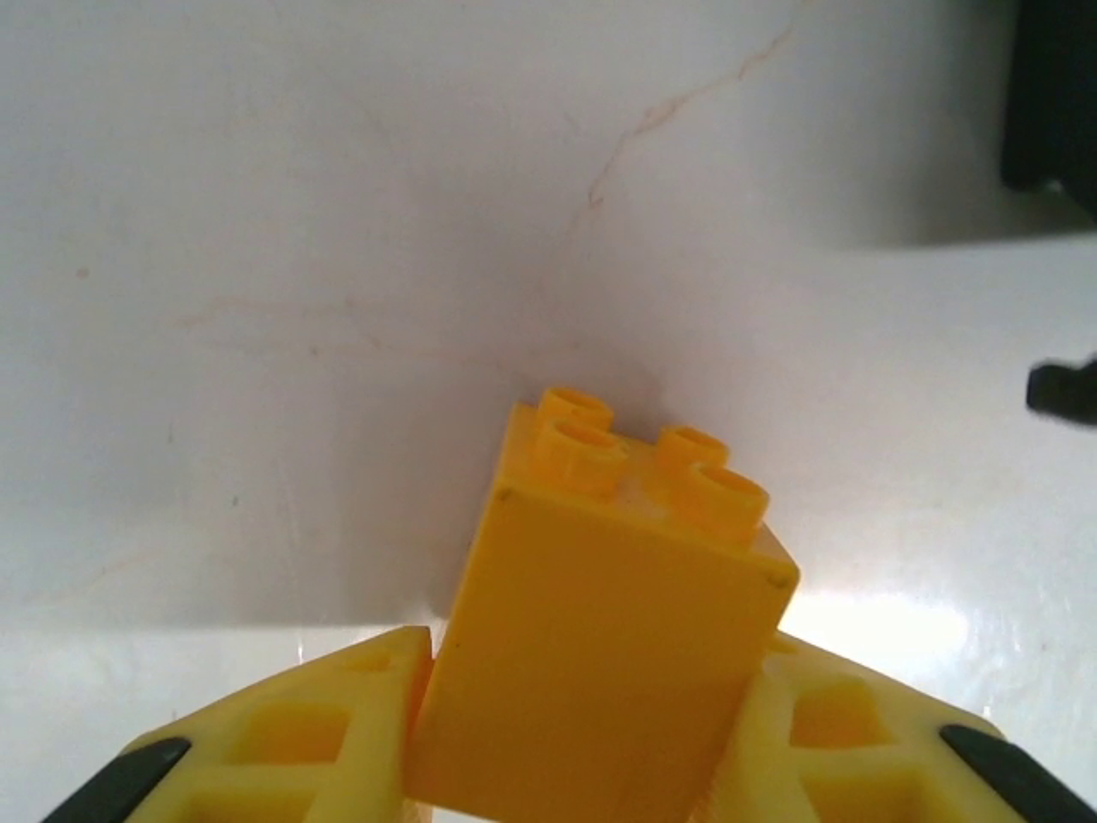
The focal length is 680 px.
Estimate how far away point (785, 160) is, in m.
0.089
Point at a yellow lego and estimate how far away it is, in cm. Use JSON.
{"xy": [626, 590], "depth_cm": 6.9}
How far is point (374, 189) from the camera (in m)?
0.088
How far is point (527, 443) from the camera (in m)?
0.080
